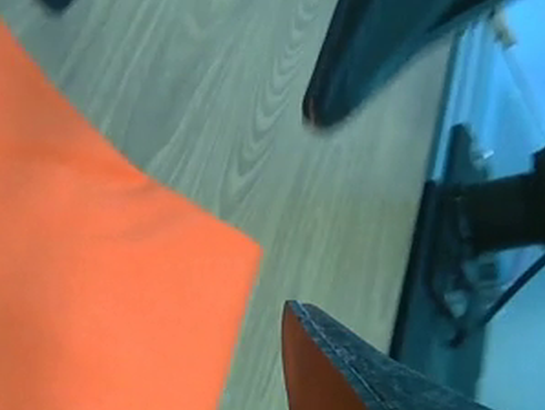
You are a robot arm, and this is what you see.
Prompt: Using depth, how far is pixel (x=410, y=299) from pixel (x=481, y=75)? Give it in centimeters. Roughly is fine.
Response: 36 centimeters.

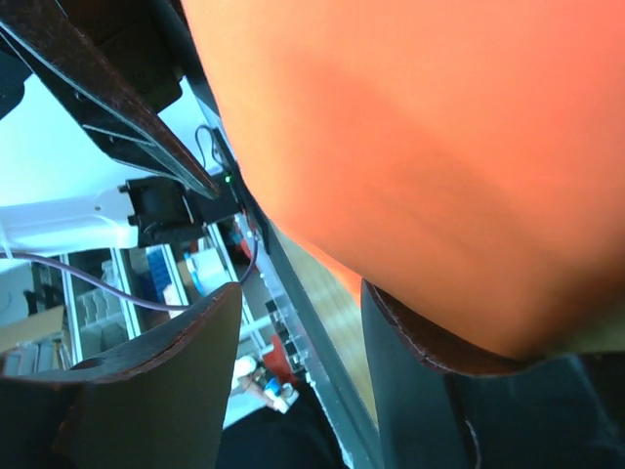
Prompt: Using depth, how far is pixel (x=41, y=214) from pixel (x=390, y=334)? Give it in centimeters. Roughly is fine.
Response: 47 centimeters.

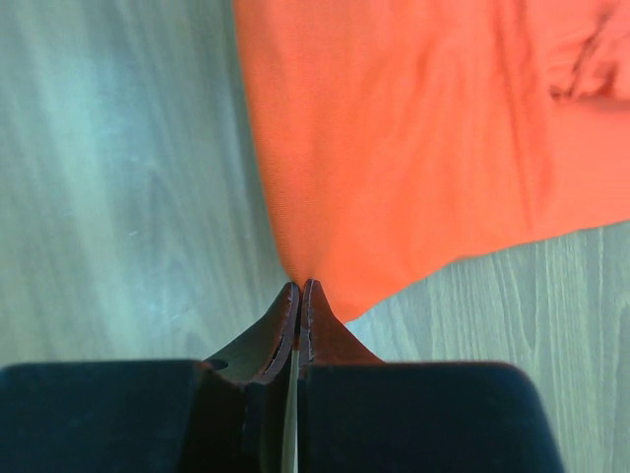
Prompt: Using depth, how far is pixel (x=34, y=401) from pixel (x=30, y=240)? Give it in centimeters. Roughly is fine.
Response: 21 centimeters.

